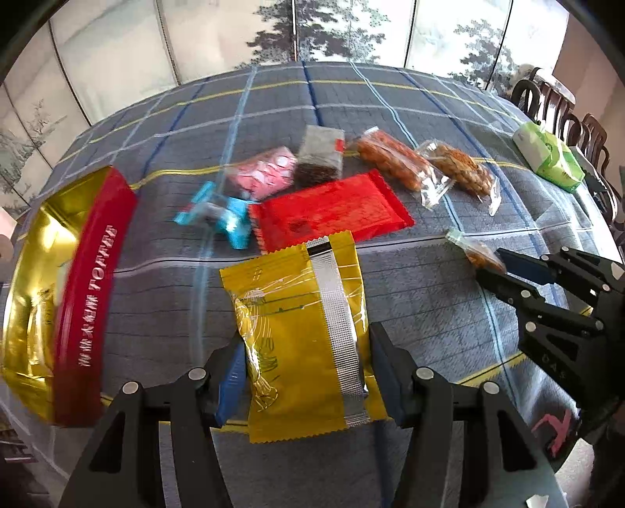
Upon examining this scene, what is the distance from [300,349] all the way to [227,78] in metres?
0.512

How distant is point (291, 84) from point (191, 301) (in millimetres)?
365

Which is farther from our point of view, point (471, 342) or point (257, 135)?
point (257, 135)

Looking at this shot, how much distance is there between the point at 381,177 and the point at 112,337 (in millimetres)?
256

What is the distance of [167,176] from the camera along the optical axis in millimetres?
207

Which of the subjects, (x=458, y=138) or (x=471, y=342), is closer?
(x=471, y=342)

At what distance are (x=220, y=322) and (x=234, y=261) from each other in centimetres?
4.4

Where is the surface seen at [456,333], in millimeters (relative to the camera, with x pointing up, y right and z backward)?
(-46, 99, -138)

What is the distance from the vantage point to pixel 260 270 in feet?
0.361

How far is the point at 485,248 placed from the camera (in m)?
0.151

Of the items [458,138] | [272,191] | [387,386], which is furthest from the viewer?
[458,138]

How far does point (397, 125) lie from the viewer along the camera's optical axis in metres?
0.248

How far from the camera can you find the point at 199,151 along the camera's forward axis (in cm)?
22.9

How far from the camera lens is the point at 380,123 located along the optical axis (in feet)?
0.819

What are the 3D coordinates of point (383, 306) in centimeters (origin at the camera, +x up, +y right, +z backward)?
(-2.6, 4.6, -14.8)

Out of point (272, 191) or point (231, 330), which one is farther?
point (272, 191)

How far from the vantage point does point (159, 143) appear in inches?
9.78

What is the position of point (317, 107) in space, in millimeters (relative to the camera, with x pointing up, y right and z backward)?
(206, 8, -266)

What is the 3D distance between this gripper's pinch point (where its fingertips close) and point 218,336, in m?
0.059

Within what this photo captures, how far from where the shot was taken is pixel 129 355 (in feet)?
0.426

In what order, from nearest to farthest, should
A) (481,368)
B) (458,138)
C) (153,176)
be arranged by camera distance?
(481,368) → (153,176) → (458,138)

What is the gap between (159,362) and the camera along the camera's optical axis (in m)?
0.129

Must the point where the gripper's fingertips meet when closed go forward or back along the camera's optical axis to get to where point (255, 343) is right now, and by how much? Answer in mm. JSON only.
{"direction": "back", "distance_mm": 29}

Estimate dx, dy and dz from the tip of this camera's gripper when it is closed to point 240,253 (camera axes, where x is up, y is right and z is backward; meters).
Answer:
(0.043, -0.049, -0.034)

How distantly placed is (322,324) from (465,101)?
0.520m

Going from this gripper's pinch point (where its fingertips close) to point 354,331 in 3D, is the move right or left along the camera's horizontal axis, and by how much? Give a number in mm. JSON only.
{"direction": "right", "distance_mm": 20}

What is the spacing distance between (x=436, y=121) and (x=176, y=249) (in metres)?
0.355
